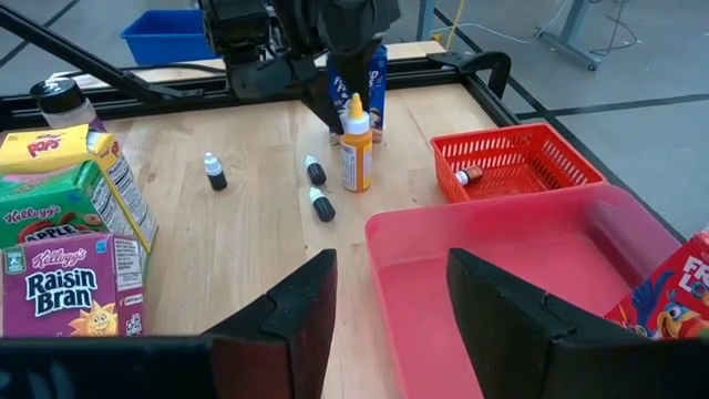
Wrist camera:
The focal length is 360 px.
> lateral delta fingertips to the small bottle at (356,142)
left: 1.1 centimeters
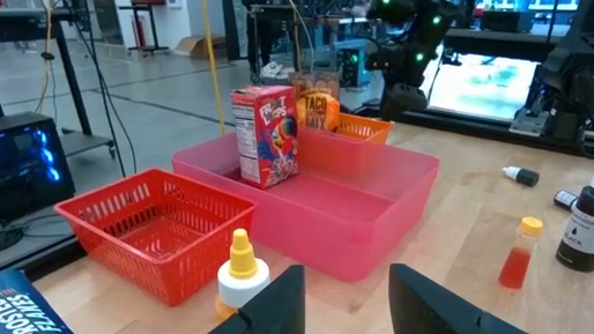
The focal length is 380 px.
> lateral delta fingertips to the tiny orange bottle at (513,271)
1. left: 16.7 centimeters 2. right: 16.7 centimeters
2.
